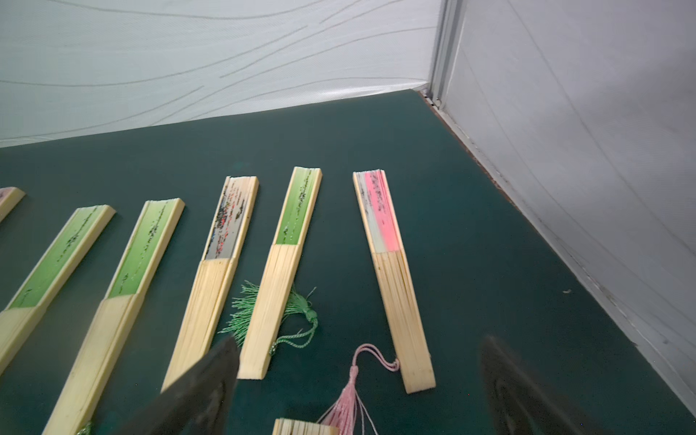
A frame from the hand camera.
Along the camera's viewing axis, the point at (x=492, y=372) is 8.3 cm out.
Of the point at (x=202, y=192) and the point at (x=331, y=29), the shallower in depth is the point at (x=202, y=192).
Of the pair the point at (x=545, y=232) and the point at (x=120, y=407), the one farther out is the point at (x=545, y=232).
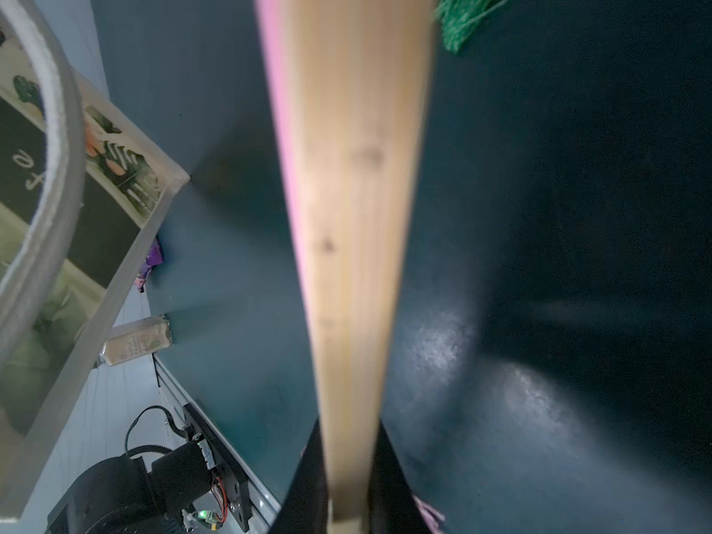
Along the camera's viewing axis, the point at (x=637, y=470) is 9.1 cm out.
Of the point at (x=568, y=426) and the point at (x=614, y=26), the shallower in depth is the point at (x=614, y=26).
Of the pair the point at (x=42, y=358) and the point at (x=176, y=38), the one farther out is the point at (x=176, y=38).
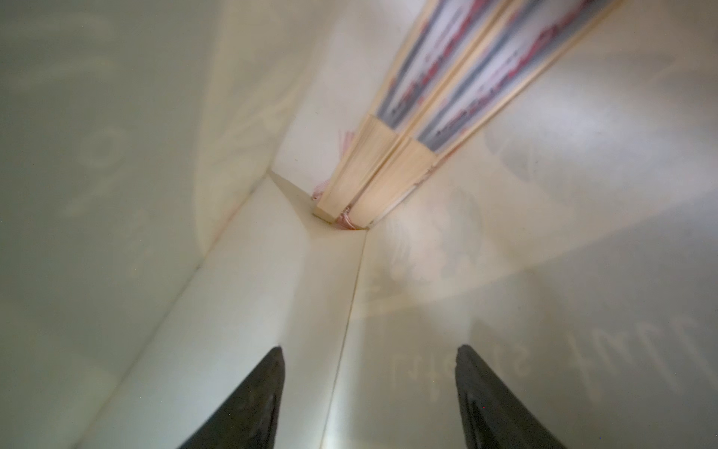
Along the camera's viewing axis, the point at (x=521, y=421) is 6.2 cm out.
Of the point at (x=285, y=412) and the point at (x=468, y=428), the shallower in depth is the point at (x=468, y=428).
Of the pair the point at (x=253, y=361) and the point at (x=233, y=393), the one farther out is the point at (x=253, y=361).
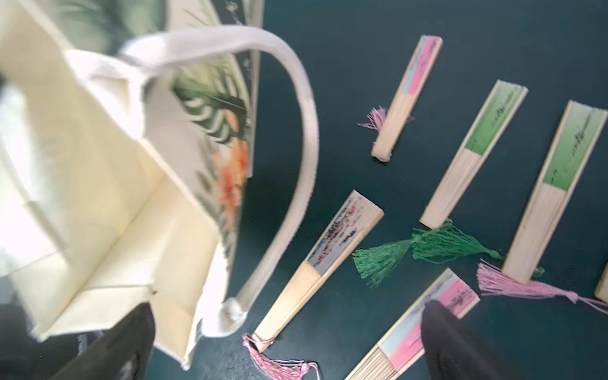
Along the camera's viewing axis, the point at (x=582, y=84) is 37.1 cm out.
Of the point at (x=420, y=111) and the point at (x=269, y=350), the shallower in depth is the point at (x=269, y=350).
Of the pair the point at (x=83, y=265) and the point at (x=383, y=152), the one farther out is the point at (x=383, y=152).
